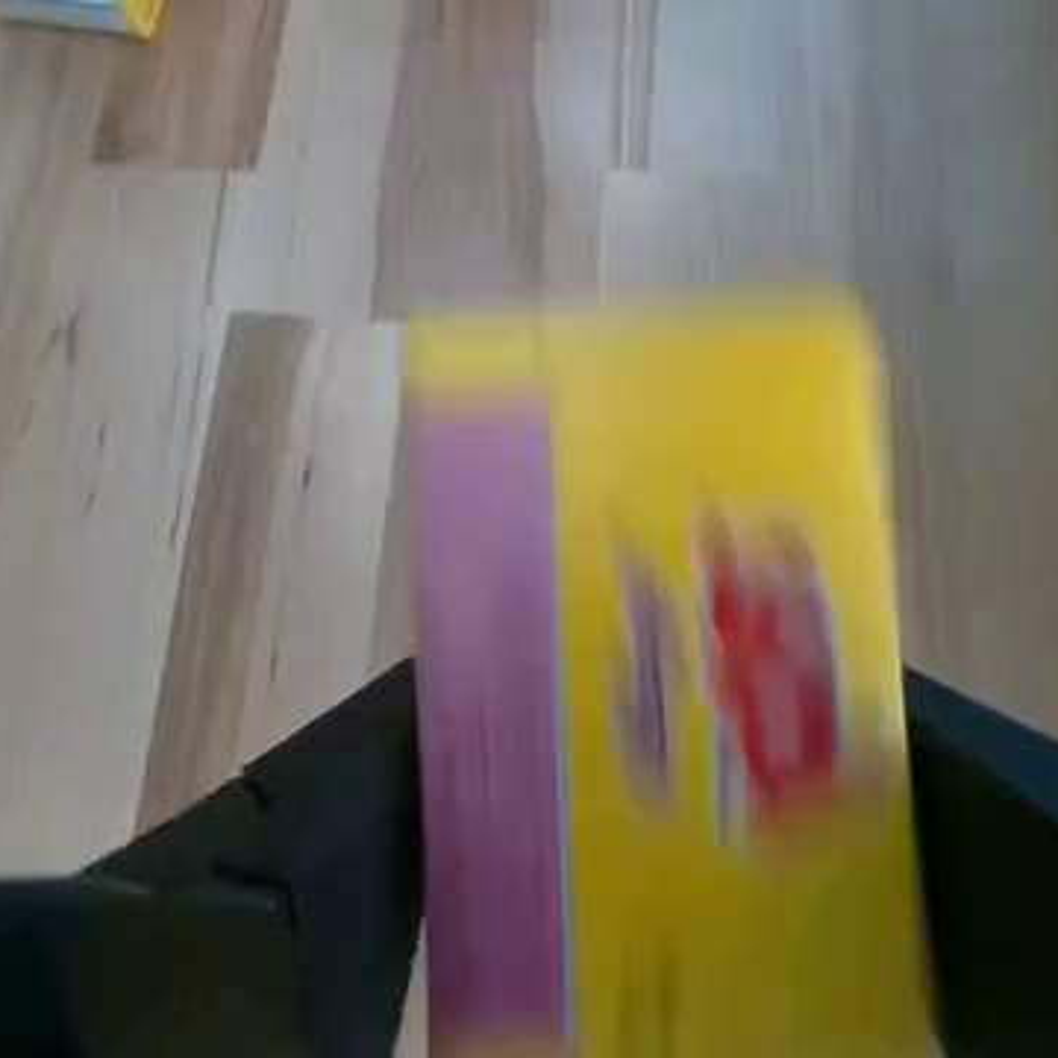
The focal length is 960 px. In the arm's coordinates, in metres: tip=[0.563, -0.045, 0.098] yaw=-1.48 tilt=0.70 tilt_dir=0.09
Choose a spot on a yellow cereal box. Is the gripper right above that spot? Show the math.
Yellow cereal box: pixel (653, 648)
Going straight down, the gripper lands at: (657, 690)
Gap right in the image ≈ -0.003 m
Gap up in the image ≈ -0.002 m
Image right, in the arm's axes = (cos(yaw), sin(yaw)) = (cos(-1.48), sin(-1.48)) = (0.091, -0.996)
Image up, in the arm's axes = (-sin(yaw), cos(yaw)) = (0.996, 0.091)
Move = gap right · image right + gap up · image up = -0.003 · (0.091, -0.996) + (-0.002) · (0.996, 0.091) = (-0.002, 0.003) m
Goal = tip + move = (0.563, -0.045) + (-0.002, 0.003) = (0.561, -0.042) m
Length of the move = √((-0.002)² + 0.003²) = 0.004 m
Lined up (within 0.02 m)? 0.004 < 0.02, so yes
